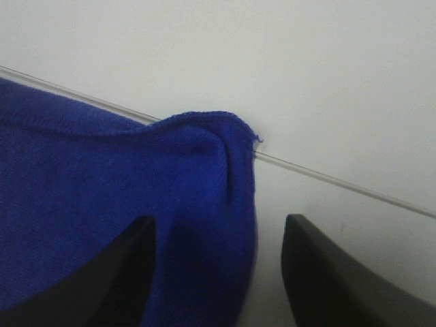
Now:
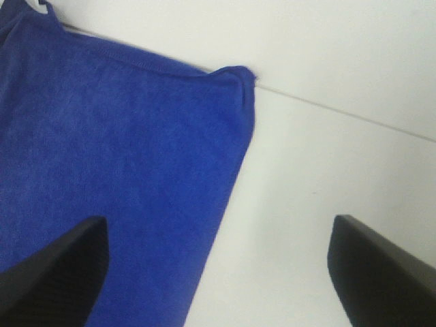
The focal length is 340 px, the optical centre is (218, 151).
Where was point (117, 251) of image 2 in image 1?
out of view
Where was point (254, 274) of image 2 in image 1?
out of view
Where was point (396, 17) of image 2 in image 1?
out of view
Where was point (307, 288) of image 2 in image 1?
out of view
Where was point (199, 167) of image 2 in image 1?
out of view
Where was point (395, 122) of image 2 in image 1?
out of view
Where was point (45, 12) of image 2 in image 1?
out of view
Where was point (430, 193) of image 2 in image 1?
out of view
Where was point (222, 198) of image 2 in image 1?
out of view
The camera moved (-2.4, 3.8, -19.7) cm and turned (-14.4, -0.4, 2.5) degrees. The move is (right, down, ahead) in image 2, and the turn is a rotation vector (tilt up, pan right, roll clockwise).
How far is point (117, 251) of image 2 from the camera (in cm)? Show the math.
Match in image 1: out of view, so can't triangulate
Estimated depth: about 34.2 cm
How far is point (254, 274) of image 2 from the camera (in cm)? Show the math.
Match in image 1: out of view, so can't triangulate
Estimated depth: about 33.3 cm
